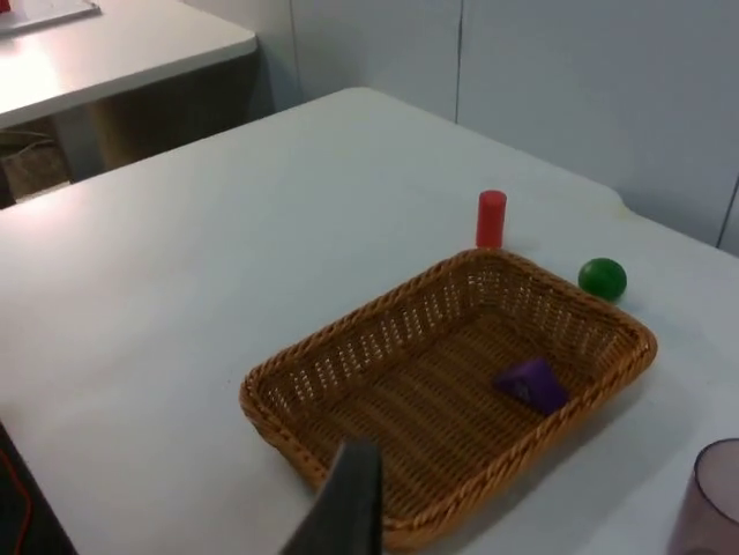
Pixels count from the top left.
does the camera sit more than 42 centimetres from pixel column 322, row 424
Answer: Yep
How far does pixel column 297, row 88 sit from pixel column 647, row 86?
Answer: 73.2 centimetres
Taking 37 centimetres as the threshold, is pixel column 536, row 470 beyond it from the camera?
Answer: Yep
